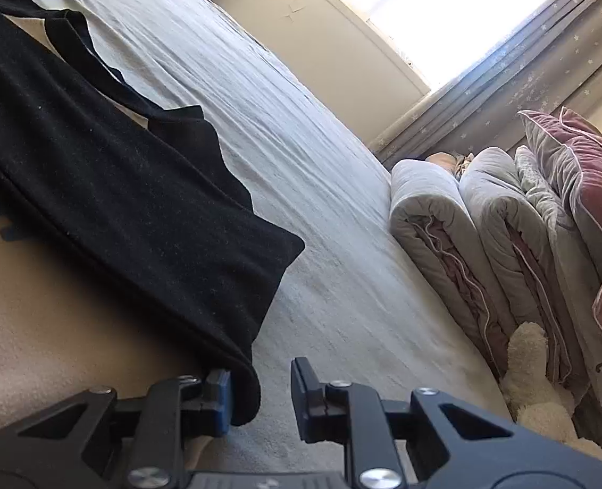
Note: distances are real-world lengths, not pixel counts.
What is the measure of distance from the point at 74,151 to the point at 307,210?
262mm

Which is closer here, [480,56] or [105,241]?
[105,241]

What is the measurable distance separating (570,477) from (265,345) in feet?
0.54

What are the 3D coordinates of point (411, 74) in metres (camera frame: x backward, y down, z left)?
(-2.206, -1.044, -0.693)

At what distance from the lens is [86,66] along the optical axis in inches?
8.62

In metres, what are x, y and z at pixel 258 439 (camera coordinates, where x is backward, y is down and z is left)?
(-0.149, 0.081, 0.017)

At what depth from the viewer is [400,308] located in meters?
0.41

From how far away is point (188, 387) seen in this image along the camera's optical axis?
0.296 feet

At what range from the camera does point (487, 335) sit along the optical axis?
646 millimetres

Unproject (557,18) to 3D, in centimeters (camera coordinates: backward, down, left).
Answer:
(-175.8, -140.3, -161.0)

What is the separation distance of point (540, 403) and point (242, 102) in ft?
2.04

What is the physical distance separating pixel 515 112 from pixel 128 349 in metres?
2.56

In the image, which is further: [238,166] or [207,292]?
[238,166]

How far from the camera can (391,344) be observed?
0.33 m

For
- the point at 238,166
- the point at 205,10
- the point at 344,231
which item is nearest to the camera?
the point at 238,166

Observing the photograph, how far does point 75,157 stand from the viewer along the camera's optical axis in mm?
145

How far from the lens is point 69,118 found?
172 millimetres

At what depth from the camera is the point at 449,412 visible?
79 mm

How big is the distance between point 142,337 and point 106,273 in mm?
25

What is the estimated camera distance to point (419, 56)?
226.7cm

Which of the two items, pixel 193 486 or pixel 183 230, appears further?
pixel 183 230

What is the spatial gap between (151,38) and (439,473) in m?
0.49

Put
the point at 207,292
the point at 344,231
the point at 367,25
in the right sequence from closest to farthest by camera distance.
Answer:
the point at 207,292
the point at 344,231
the point at 367,25
